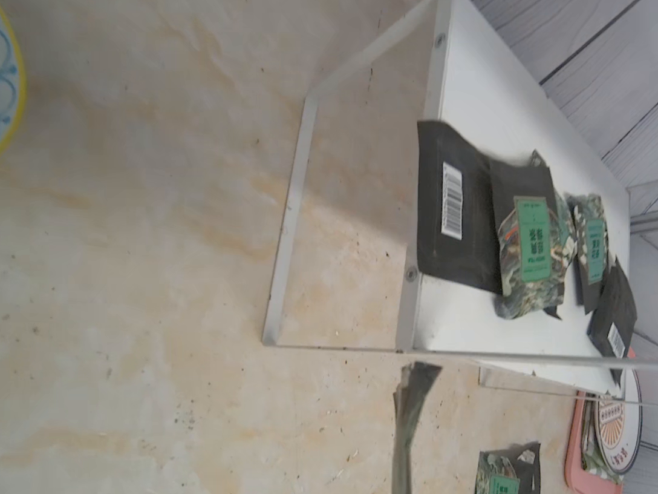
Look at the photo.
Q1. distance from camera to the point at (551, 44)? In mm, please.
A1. 553

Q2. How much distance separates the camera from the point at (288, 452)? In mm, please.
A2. 315

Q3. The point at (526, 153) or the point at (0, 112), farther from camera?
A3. point at (526, 153)

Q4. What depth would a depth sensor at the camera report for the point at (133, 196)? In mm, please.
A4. 289

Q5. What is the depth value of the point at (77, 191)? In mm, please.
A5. 273

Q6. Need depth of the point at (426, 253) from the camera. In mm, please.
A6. 199

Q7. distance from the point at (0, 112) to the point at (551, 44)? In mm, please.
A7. 599

